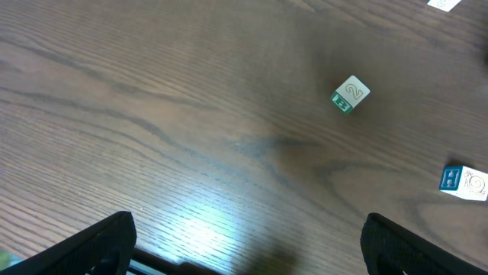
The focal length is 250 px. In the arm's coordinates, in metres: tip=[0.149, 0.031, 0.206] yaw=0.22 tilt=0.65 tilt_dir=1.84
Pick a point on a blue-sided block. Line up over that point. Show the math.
Blue-sided block: at (453, 171)
Where the gripper would land: (251, 198)
Gap right in the picture ~ 0.236 m
Gap up in the picture ~ 0.033 m
Picture right, in the arm's axes = (cos(yaw), sin(yaw)) = (cos(0.22), sin(0.22)) = (0.976, 0.218)
Picture up, in the arm's axes = (-sin(yaw), cos(yaw)) = (-0.218, 0.976)
Move = gap right * picture right + gap up * picture up = 0.236 * (0.976, 0.218) + 0.033 * (-0.218, 0.976) = (0.223, 0.084) m
Goal = tip + move = (0.149, 0.031) + (0.223, 0.084) = (0.372, 0.115) m
Distance to move = sqrt(0.223**2 + 0.084**2) = 0.238 m
Lined up before moving (within 0.02 m)? 0.238 >= 0.02, so no
